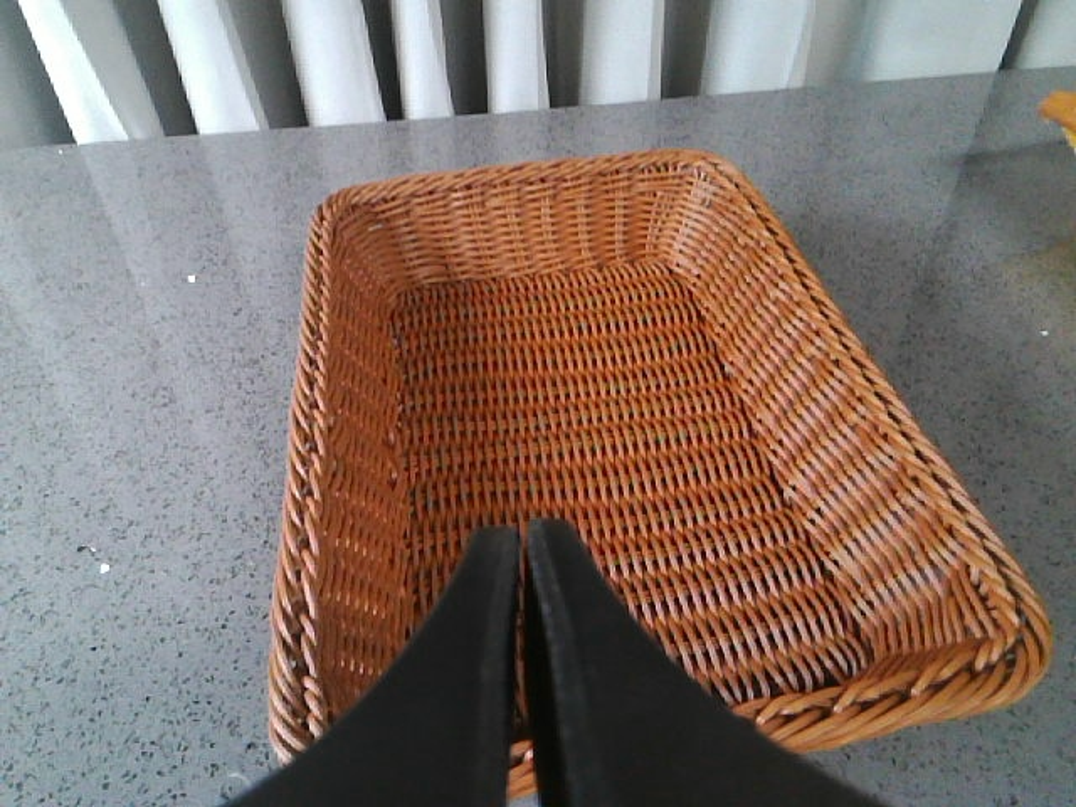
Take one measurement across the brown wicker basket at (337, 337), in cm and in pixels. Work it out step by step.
Physical span: about 24.2 cm
Opposite edges: (289, 459), (933, 447)
Span in the image = sqrt((933 - 289)^2 + (459 - 447)^2) = 644 px
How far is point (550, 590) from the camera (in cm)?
9.2
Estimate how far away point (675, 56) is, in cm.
69.8
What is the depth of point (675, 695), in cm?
7.1
